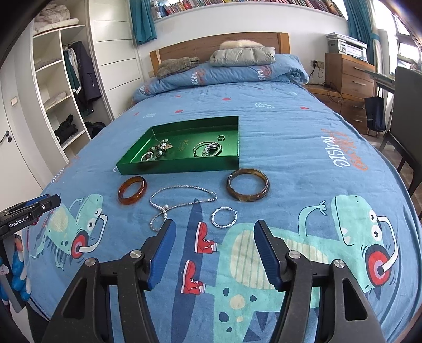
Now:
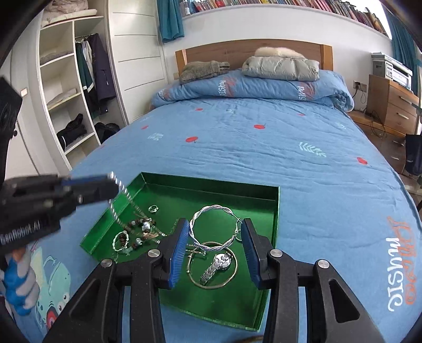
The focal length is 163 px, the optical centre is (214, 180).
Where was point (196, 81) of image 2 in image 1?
[171, 76]
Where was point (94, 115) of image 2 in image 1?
[83, 114]
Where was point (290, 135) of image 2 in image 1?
[249, 100]
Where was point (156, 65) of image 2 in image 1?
[132, 66]
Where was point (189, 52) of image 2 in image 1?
[162, 51]
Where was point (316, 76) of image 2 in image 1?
[272, 59]
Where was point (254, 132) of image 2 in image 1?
[223, 102]
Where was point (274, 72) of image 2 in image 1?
[237, 61]
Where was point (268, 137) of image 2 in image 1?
[232, 103]
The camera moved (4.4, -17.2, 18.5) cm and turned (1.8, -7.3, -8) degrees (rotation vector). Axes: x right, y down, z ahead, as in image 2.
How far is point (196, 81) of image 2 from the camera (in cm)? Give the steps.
In image 1: (171, 76)
Lens distortion: too large to triangulate
Estimated depth ≈ 106.2 cm
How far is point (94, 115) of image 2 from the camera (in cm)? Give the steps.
In image 1: (83, 114)
Lens distortion: too large to triangulate
Estimated depth ≈ 103.0 cm
